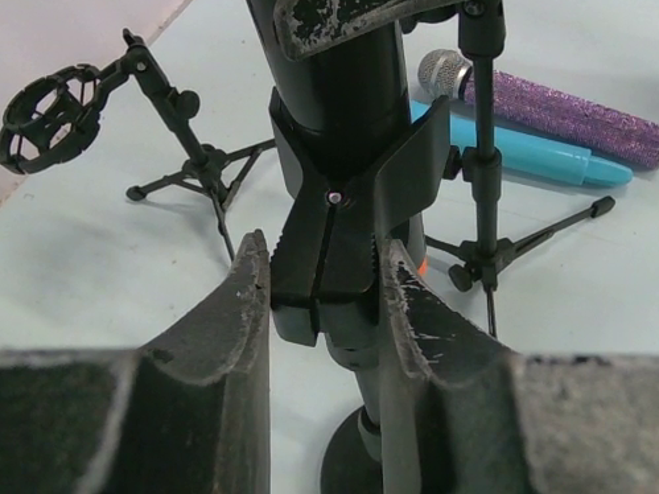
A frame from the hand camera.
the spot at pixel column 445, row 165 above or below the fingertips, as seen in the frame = above
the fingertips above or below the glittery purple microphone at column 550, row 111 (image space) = below
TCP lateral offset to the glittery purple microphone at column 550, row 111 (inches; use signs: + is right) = 7.5
